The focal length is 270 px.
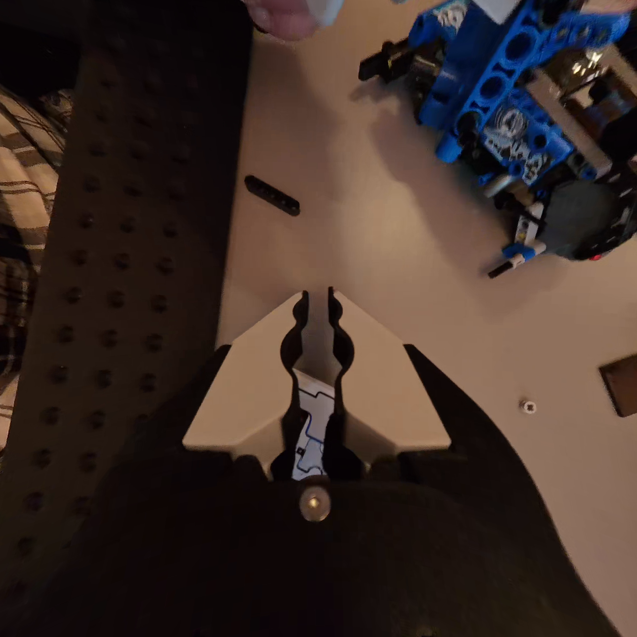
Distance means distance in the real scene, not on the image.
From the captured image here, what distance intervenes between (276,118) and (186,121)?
58 millimetres

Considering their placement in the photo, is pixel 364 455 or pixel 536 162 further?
pixel 536 162

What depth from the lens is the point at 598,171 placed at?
0.381 feet

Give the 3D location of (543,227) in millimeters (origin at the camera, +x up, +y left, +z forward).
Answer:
(50, -124, 147)

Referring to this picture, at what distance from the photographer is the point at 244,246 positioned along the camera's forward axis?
174 mm

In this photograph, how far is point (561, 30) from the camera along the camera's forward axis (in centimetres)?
10.9

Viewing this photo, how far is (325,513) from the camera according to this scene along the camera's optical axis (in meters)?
0.051

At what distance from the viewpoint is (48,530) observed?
135 mm

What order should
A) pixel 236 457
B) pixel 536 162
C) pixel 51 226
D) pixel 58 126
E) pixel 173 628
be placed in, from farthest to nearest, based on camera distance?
pixel 58 126, pixel 51 226, pixel 536 162, pixel 236 457, pixel 173 628

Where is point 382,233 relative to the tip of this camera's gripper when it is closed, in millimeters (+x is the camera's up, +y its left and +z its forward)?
(42, -42, 25)

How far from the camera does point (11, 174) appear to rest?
0.523 ft

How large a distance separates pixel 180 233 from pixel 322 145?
0.110 m

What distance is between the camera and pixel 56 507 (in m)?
0.136

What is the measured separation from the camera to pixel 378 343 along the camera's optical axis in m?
0.095

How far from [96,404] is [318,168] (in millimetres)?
192

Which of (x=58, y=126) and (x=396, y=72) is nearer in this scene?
(x=396, y=72)

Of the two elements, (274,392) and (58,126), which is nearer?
(274,392)

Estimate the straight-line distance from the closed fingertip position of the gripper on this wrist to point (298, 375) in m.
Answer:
0.052

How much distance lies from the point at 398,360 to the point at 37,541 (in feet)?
0.655

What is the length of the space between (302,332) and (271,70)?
7.18 inches

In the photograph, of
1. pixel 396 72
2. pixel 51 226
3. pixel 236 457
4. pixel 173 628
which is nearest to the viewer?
pixel 173 628

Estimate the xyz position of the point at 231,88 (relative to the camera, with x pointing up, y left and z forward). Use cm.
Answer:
(14.6, 5.5, 16.9)

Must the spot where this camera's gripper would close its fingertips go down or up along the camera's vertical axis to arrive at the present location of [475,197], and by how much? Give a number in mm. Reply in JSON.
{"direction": "up", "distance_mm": 67}

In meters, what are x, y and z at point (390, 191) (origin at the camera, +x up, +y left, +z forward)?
(0.085, -0.048, 0.180)

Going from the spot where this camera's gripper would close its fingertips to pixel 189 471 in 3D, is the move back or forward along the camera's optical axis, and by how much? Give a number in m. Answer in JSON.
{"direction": "back", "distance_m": 0.095}

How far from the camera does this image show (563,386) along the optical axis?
0.170m

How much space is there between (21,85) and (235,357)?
0.411 metres
